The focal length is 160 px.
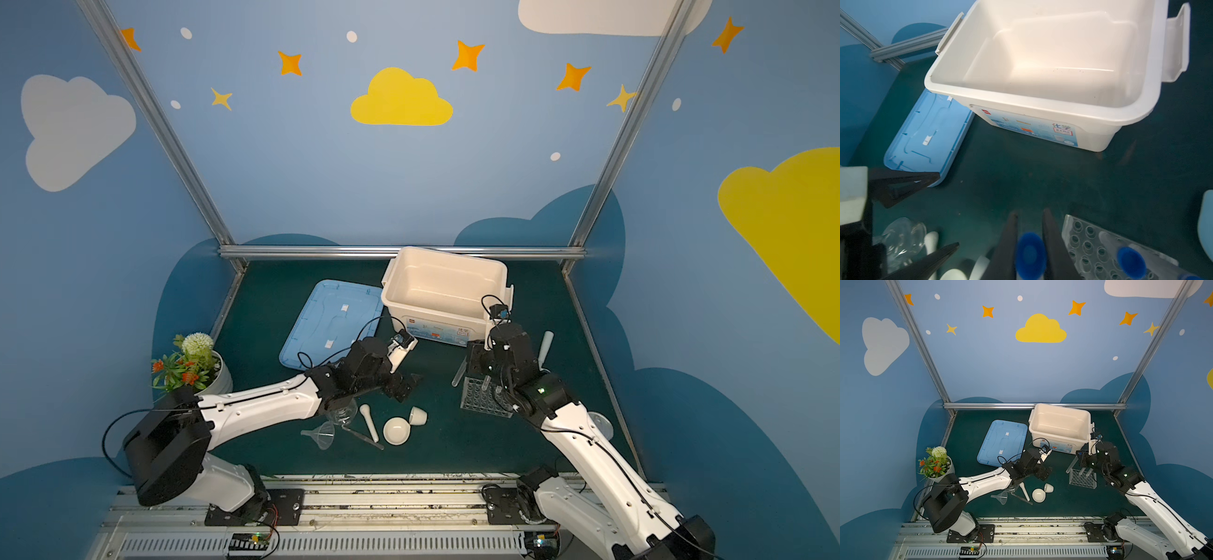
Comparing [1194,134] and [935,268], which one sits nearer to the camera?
[935,268]

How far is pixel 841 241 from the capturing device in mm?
152

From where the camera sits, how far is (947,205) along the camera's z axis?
365 millimetres

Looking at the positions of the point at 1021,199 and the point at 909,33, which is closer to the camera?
the point at 1021,199

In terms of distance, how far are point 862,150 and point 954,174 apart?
1.421 ft

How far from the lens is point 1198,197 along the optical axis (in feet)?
0.760

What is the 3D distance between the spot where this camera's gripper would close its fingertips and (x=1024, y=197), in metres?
0.224

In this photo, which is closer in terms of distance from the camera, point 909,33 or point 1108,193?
point 1108,193

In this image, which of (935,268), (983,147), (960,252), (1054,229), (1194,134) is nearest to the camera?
(1054,229)

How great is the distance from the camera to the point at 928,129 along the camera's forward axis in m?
0.465

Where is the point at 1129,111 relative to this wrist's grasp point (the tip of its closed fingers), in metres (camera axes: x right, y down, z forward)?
(0.091, -0.067, 0.038)

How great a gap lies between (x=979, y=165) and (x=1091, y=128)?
0.269 metres

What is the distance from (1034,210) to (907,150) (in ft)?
1.350

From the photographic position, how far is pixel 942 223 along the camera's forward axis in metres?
0.353

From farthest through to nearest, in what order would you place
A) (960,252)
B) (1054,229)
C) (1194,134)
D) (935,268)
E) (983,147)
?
(983,147) → (960,252) → (1194,134) → (935,268) → (1054,229)

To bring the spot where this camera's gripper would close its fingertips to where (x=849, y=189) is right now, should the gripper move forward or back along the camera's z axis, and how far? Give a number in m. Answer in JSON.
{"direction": "forward", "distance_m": 0.018}

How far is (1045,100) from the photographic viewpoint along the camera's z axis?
166 millimetres

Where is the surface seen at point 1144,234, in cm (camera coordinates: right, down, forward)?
(17.3, 12.8, 23.8)

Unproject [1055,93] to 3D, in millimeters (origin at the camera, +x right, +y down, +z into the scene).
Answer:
(69, -106, 367)

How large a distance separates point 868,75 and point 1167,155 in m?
0.974

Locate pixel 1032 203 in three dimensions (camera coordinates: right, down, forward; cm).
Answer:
(1.2, 11.0, 30.4)

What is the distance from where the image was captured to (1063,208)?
0.285m

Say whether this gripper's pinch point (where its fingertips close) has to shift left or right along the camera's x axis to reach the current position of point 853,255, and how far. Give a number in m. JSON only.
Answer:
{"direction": "left", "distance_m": 0.157}

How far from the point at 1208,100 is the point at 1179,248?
23.3cm

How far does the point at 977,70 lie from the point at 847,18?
62.8cm

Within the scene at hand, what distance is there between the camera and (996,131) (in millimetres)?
391

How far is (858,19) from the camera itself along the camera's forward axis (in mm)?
555
